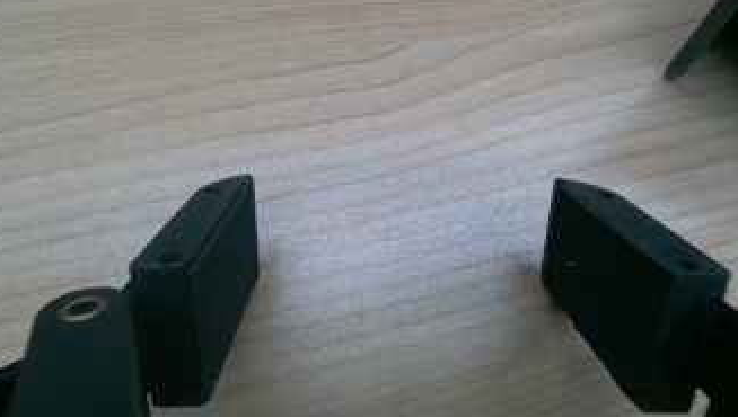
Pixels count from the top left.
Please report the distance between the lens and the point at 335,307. Estimated at 107 millimetres.
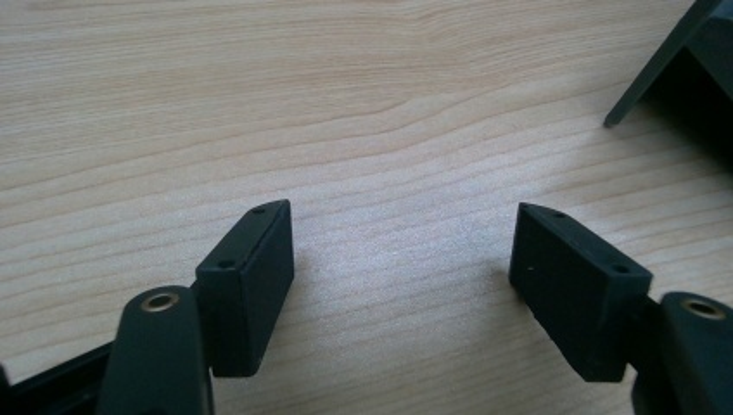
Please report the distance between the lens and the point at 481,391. Estimated at 95 millimetres.
